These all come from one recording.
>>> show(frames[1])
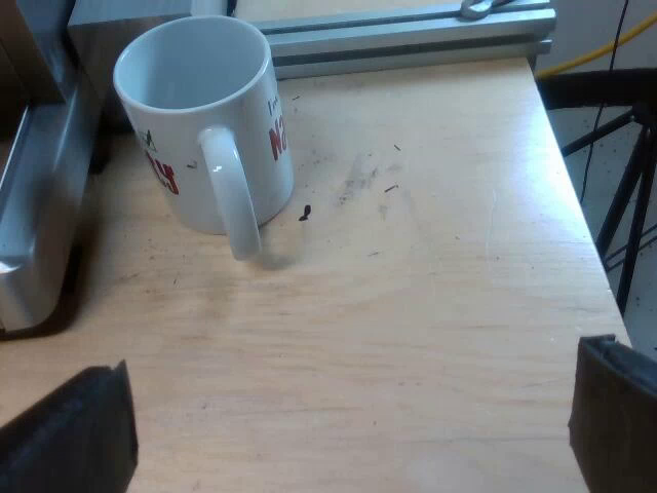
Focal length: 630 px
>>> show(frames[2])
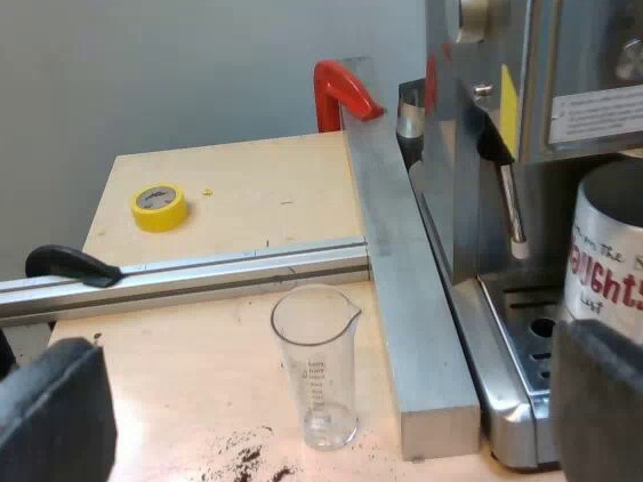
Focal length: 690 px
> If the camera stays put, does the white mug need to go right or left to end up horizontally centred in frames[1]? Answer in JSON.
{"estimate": "right"}
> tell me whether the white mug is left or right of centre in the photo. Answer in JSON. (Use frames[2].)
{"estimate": "right"}
